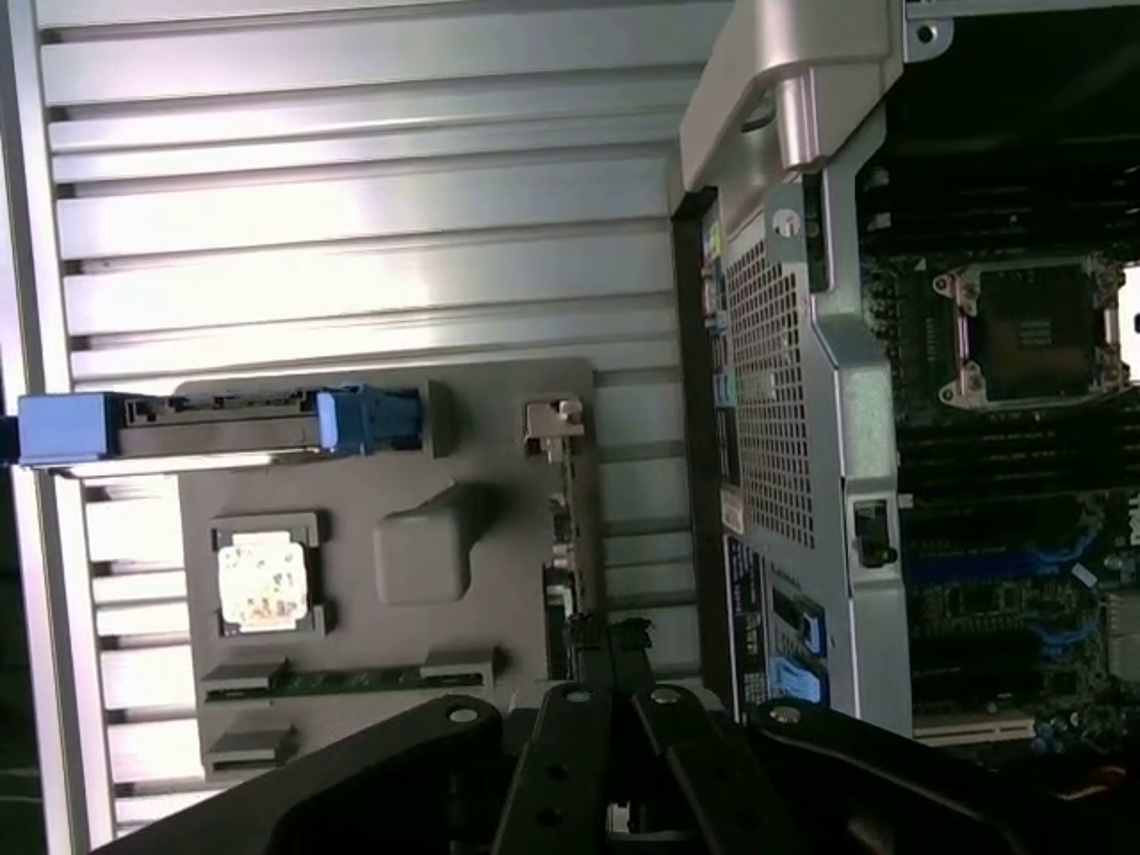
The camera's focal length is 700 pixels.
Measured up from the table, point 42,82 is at 0 inches.
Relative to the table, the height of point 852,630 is 7 inches.
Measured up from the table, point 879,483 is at 7 inches.
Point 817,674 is 6 inches above the table.
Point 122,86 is 0 inches above the table.
